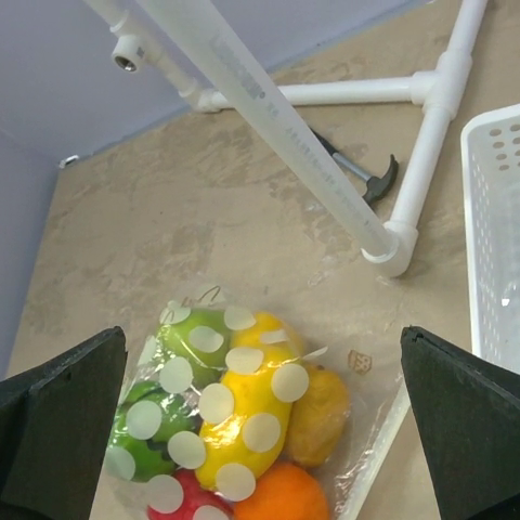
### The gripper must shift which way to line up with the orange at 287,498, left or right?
right

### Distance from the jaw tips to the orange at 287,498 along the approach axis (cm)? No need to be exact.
3 centimeters

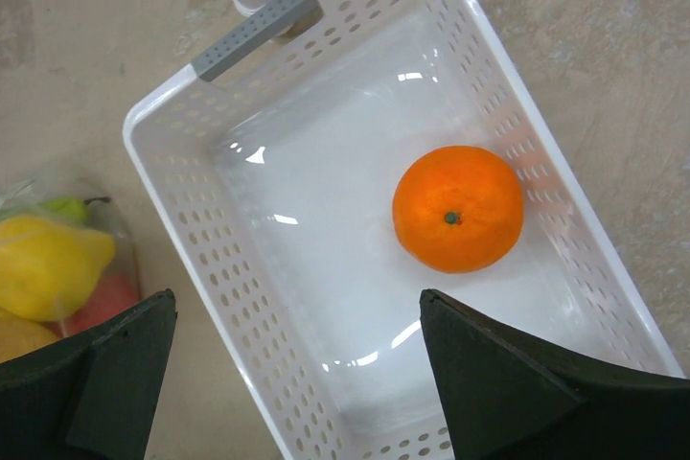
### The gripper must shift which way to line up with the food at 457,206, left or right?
right

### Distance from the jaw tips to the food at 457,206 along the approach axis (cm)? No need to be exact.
8 centimeters

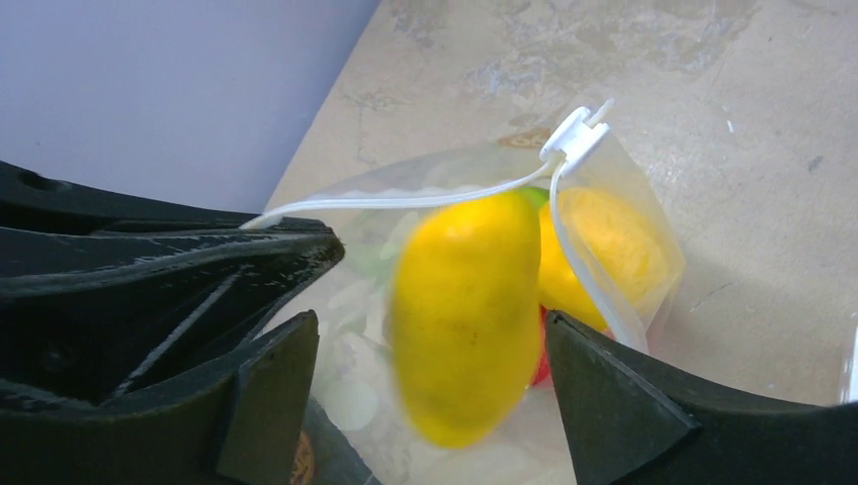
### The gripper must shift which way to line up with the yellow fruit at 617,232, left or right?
right

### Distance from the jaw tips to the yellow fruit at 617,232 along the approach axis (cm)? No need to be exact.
6 centimeters

